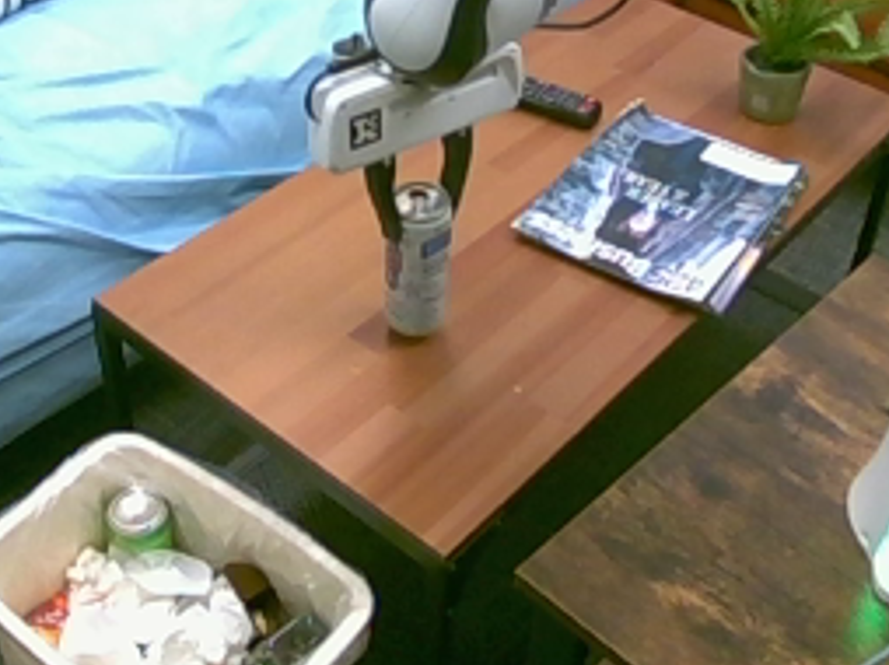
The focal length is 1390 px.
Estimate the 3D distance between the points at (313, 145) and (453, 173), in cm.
14.5
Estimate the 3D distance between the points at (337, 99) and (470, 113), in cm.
13.9
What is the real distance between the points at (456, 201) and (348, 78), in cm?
18.4
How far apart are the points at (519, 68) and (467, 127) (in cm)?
6.8
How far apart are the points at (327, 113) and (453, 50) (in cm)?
18.6
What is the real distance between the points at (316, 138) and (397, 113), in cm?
6.9
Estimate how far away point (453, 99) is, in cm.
116.7
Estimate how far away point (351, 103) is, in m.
1.108
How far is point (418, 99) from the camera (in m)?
1.149
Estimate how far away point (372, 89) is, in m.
1.114
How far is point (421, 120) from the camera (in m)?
1.158
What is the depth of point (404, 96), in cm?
113.9
